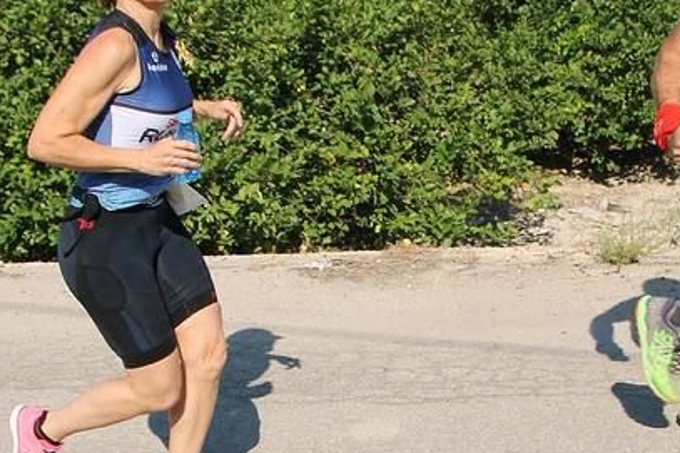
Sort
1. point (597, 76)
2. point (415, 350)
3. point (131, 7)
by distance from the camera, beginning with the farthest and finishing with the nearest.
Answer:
1. point (597, 76)
2. point (415, 350)
3. point (131, 7)

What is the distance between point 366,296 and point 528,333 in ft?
2.93

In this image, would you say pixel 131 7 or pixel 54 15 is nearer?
pixel 131 7

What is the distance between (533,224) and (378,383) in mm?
2694

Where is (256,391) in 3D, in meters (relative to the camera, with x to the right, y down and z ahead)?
(-0.33, 0.65, 5.22)

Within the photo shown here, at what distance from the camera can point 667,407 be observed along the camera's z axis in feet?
15.9

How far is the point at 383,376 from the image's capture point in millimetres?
5255

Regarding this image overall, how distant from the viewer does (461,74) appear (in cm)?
711

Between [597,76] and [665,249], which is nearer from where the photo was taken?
[665,249]

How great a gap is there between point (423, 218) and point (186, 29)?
155 centimetres

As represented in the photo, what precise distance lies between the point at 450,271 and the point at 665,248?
1120 millimetres

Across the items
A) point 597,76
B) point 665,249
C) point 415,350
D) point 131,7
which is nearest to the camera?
point 131,7

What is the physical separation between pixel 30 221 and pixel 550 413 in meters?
3.22

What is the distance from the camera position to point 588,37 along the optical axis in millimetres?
8413

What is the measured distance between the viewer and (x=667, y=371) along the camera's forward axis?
4.54 metres

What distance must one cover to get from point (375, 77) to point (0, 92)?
190cm

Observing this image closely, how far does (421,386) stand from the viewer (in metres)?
5.13

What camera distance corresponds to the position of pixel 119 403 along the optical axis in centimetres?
404

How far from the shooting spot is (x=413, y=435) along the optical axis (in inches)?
185

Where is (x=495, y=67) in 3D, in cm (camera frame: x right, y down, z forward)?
(88, -90, 747)

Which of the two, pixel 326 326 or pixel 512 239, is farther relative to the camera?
pixel 512 239

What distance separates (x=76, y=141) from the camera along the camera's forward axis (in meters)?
3.67

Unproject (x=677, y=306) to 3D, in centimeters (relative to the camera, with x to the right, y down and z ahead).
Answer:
(117, 28, 458)
